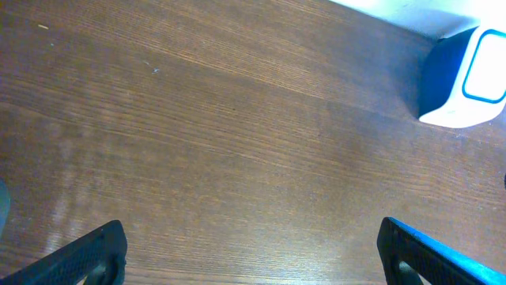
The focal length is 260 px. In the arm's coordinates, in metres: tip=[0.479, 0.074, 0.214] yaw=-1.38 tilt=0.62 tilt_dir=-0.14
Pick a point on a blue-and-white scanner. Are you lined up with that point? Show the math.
Blue-and-white scanner: at (463, 75)
Where the gripper would land if lowered vertically: (212, 192)
Offset right in the image ≈ 0.311 m
Offset up in the image ≈ 0.149 m
Image right, in the arm's axes = (cos(yaw), sin(yaw)) = (cos(-1.38), sin(-1.38)) = (0.190, -0.982)
Image up, in the arm's axes = (-sin(yaw), cos(yaw)) = (0.982, 0.190)
Move = offset right × image right + offset up × image up = 0.311 × (0.190, -0.982) + 0.149 × (0.982, 0.190) = (0.205, -0.277) m
Target = tip + move = (0.479, 0.074) + (0.205, -0.277) = (0.684, -0.203) m
Length of the move = √(0.205² + (-0.277)²) = 0.345 m
Lined up (within 0.02 m)? 0.345 ≥ 0.02, so no
